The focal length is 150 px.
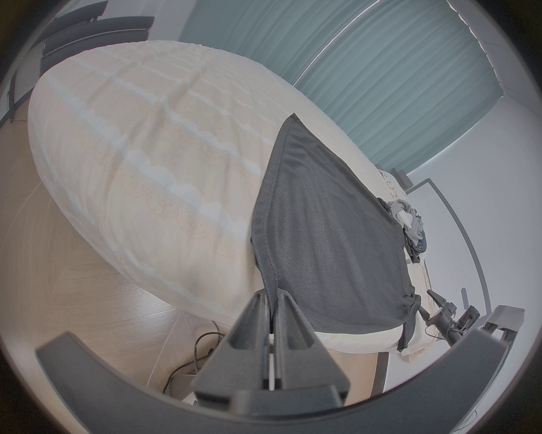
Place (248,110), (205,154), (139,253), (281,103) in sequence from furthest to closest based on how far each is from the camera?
1. (281,103)
2. (248,110)
3. (205,154)
4. (139,253)

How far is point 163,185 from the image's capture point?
9.5 centimetres

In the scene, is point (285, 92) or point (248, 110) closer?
point (248, 110)

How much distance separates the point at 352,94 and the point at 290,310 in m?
1.78

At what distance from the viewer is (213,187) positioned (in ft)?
0.39

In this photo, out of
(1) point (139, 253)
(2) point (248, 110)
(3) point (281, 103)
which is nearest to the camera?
(1) point (139, 253)

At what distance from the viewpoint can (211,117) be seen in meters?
0.16

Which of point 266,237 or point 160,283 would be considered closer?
point 160,283

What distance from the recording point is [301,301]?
0.12 metres

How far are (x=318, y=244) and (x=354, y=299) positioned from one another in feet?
0.30

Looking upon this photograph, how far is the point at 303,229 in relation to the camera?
15.5 centimetres

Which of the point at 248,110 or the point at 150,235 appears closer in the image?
the point at 150,235

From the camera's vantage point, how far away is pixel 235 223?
11.7 centimetres

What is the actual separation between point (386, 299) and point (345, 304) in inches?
5.78

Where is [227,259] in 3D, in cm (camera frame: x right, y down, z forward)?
(-3.2, 3.1, 10.2)

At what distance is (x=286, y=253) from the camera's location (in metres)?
0.13

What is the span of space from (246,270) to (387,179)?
155.9 cm

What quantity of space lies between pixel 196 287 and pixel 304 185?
6.69 inches

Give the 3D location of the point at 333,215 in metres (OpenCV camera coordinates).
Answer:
(0.091, -0.002, 0.203)

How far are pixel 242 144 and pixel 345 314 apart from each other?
0.24 meters

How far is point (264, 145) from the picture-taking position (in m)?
0.20

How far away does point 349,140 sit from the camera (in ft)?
3.09

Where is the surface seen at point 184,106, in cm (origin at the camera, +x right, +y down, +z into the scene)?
(-10.8, -13.9, 14.1)
